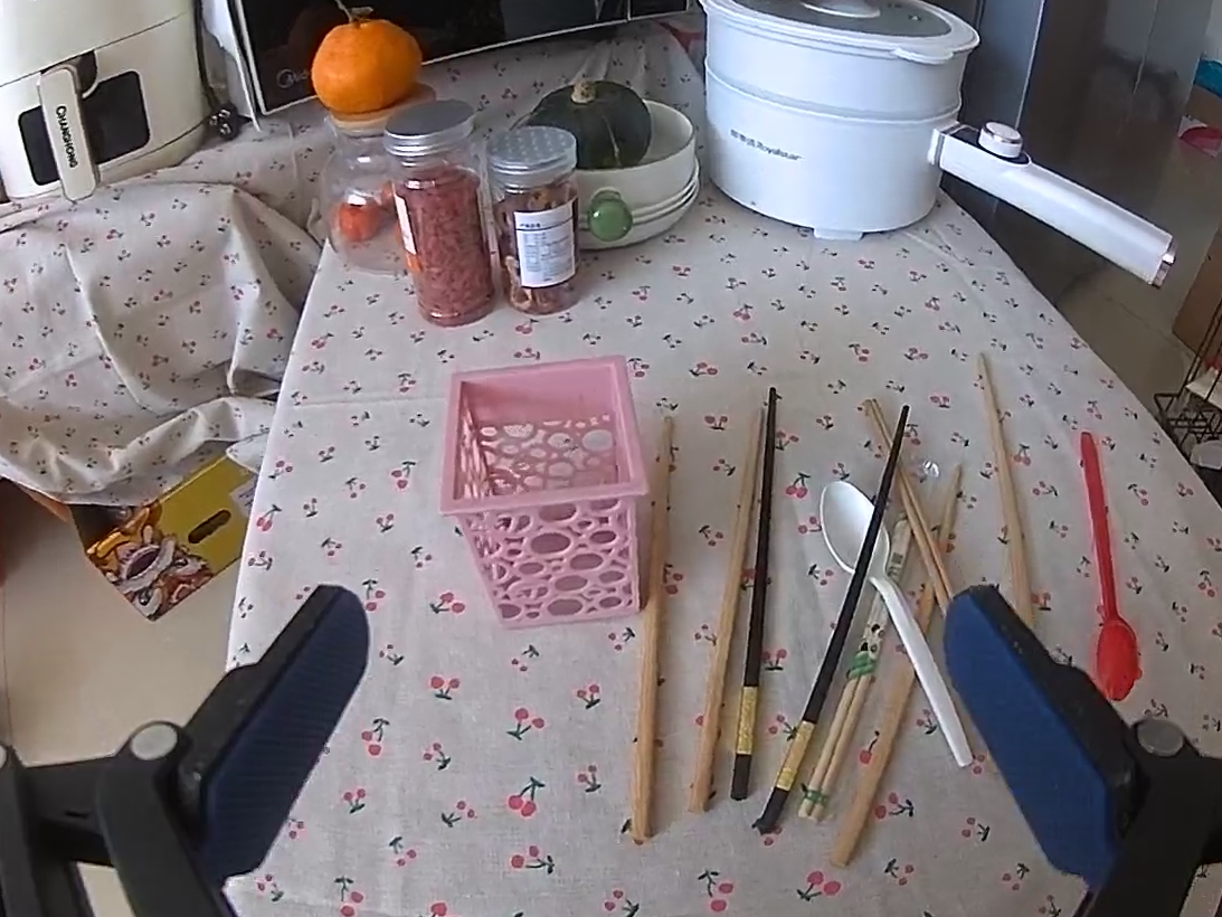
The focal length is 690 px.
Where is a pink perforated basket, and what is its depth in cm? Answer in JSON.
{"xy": [543, 460], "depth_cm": 32.7}
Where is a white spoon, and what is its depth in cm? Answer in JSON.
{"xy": [848, 510], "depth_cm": 35.8}
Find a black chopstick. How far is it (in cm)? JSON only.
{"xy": [860, 576], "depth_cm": 31.5}
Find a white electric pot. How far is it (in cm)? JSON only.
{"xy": [835, 102], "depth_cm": 45.6}
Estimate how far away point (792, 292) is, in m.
0.500
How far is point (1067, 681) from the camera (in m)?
0.077
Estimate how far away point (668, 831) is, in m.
0.240
